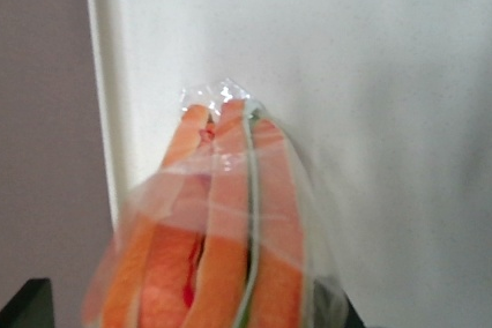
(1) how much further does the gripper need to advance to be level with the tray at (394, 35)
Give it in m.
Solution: The tray at (394, 35) is 0.036m ahead.
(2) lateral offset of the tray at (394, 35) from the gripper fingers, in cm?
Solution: That's 8.2cm to the right.
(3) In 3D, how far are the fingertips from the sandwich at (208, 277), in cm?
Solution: Distance is 4.1cm.
